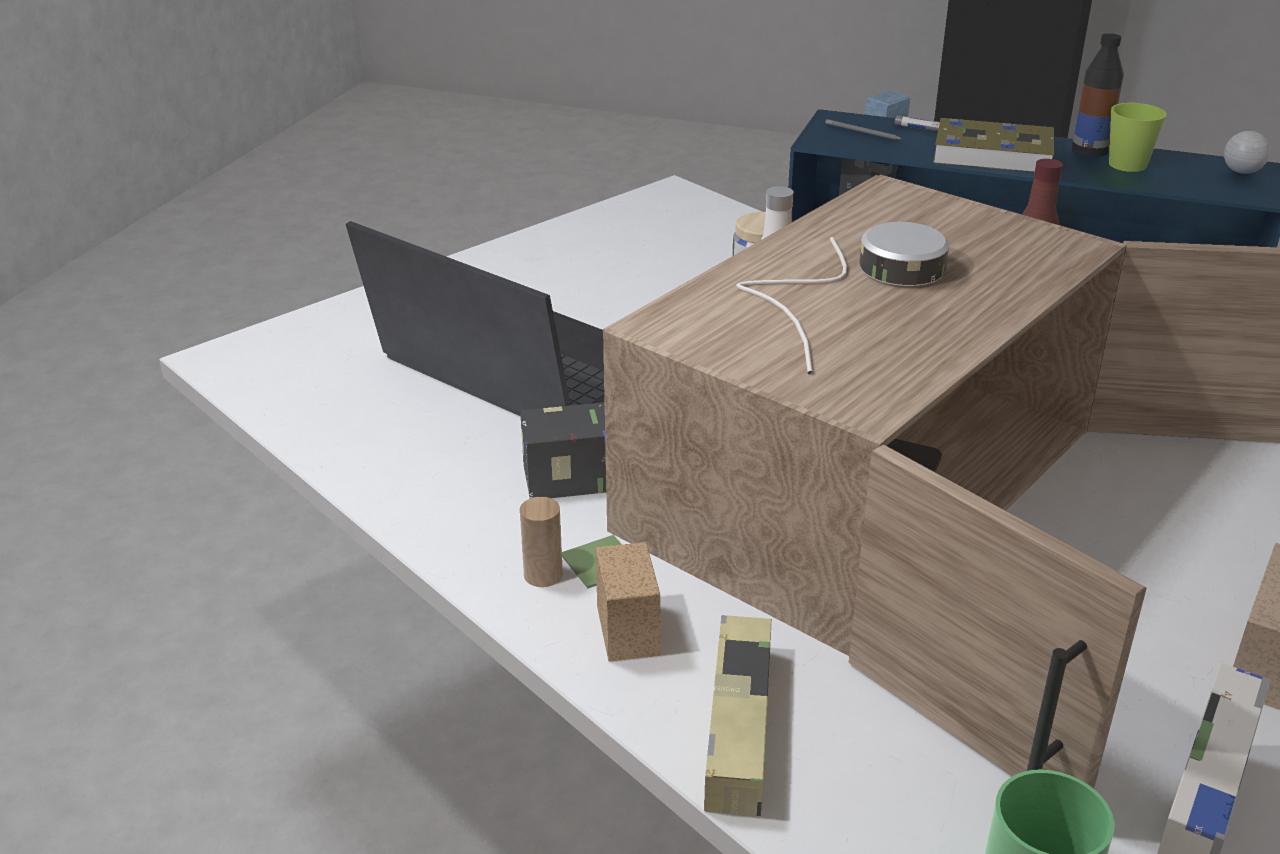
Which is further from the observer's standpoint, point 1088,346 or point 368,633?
point 368,633

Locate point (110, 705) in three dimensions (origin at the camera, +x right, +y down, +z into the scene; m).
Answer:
(-0.935, 0.492, 2.370)

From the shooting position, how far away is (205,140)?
4348mm

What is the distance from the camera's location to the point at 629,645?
119.0 cm

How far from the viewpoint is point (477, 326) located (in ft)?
4.863

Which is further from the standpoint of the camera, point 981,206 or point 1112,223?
point 1112,223

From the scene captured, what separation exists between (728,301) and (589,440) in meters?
0.212

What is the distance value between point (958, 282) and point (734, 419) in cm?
30.3

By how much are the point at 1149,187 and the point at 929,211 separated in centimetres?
81.2

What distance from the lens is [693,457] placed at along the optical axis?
1.225m

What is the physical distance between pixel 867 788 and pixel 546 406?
1.949 ft

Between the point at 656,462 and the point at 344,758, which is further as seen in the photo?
the point at 344,758

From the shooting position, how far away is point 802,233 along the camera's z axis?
55.52 inches

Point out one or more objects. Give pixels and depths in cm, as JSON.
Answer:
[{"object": "cylinder", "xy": [541, 541], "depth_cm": 125.4}]

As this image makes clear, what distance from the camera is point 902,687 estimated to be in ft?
3.759

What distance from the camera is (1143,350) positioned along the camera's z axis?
4.737 feet

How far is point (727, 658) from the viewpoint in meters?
1.142

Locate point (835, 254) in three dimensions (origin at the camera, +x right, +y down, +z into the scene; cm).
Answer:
(19.9, -17.6, 136.7)
